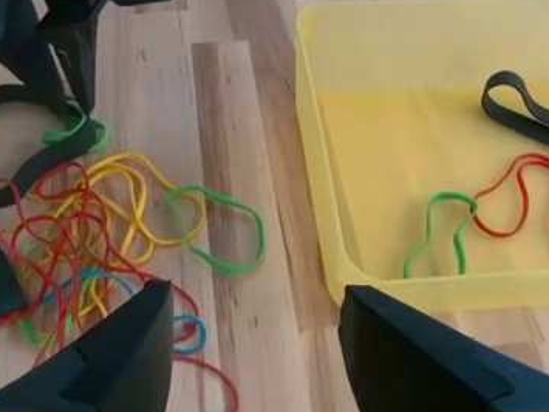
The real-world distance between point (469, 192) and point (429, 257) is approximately 5.7cm.
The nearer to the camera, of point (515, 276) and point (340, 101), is point (515, 276).
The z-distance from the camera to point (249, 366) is 25.9cm.
